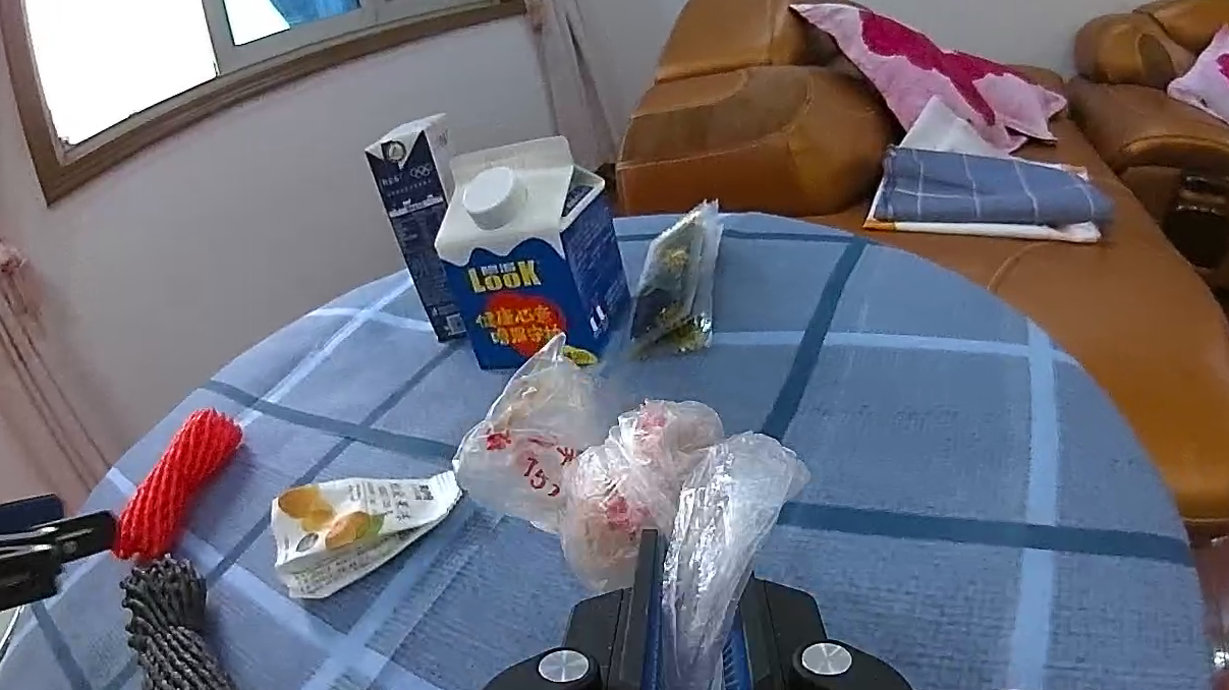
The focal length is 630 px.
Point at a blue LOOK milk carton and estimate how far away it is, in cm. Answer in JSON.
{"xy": [538, 270], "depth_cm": 29.7}
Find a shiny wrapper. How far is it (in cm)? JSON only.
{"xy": [680, 285], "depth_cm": 33.1}
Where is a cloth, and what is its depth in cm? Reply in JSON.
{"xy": [945, 453], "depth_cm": 21.3}
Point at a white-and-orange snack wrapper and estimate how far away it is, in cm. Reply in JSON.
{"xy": [354, 529], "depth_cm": 21.8}
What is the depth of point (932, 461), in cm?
21.1
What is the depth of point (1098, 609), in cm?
14.4
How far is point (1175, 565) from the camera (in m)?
0.145
